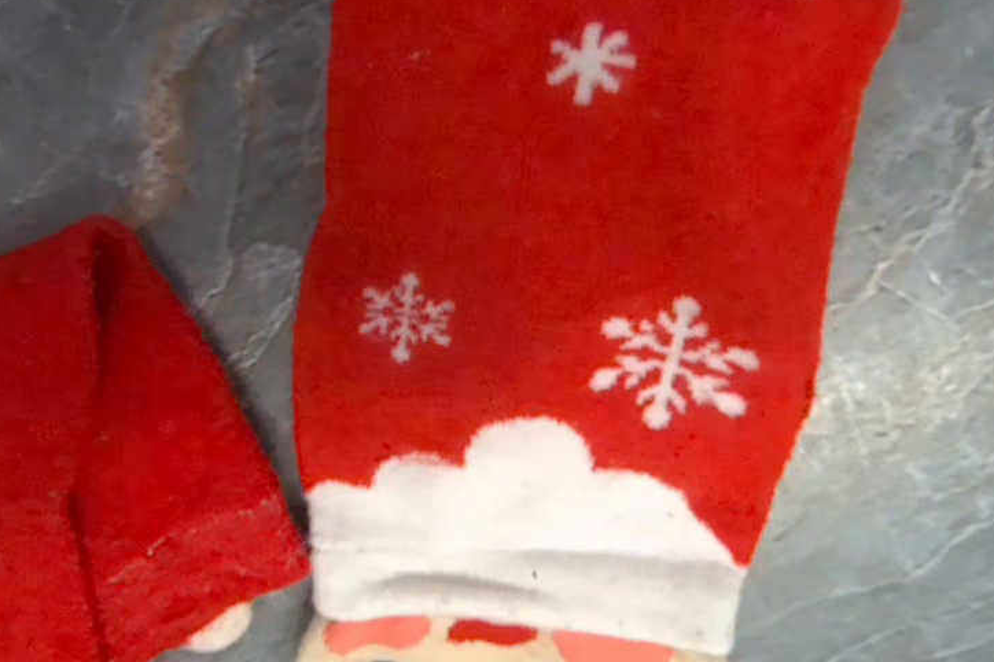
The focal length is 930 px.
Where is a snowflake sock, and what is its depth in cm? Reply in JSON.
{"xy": [606, 51], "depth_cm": 13.4}
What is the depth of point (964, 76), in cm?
14.4
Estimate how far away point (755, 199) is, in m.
0.138
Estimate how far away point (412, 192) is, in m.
0.143
